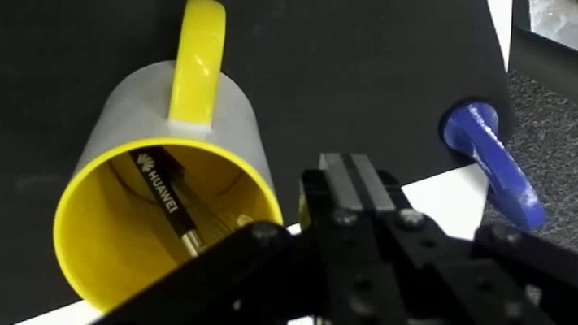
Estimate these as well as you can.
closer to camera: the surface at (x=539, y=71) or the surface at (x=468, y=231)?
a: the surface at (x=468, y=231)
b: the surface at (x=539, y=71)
a
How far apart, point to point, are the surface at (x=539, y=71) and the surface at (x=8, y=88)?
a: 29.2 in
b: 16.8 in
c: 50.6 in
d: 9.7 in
b
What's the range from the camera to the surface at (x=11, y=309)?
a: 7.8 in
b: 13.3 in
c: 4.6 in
b
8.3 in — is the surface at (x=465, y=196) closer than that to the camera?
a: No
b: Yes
a
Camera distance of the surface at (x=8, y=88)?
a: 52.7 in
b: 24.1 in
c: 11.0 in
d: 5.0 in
c
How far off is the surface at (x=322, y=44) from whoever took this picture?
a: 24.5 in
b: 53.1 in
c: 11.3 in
c
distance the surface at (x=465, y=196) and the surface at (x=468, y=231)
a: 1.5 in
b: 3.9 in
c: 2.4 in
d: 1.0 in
d
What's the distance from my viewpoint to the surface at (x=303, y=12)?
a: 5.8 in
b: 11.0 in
b
